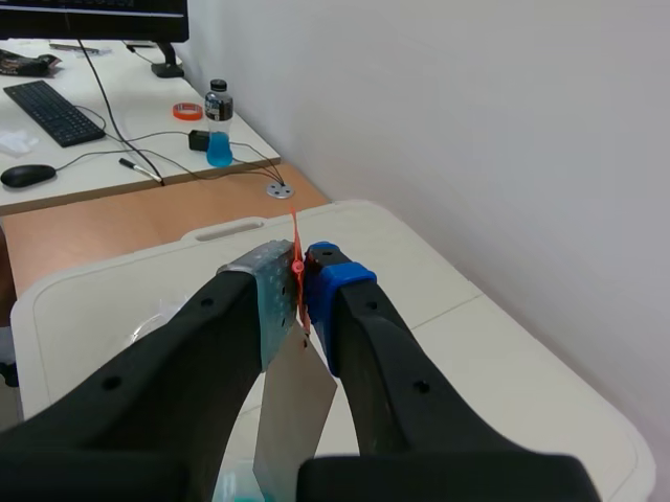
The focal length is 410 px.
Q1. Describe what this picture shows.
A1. A black gripper with padded fingertips holds a thin orange object above a white table, with a computer desk in the background and a plain pale wall to the right.

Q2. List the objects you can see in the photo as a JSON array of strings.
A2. ["monitor", "keyboard", "mouse", "pen", "bottle", "roll of orange tape", "cables", "desk", "white folding table", "gripper", "thin orange object", "wall"]

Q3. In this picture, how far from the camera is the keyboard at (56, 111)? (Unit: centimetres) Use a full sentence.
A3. The distance from the camera to the keyboard at (56, 111) comes out to 115.2 centimeters.

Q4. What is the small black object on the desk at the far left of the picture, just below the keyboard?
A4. It is a computer mouse.

